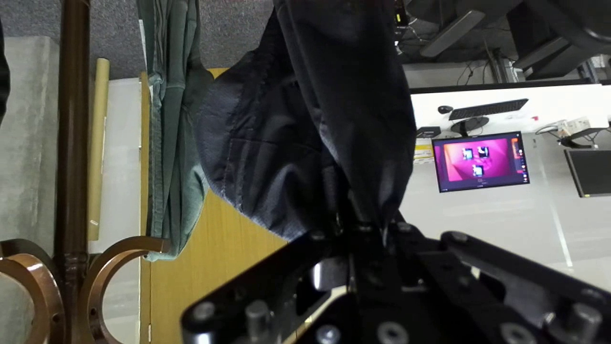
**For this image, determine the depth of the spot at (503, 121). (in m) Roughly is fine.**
2.3 metres.

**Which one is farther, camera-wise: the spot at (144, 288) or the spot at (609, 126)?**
The spot at (609, 126).

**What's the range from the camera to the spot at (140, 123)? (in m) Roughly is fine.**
2.5 metres.

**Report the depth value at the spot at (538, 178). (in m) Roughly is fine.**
2.6 metres.

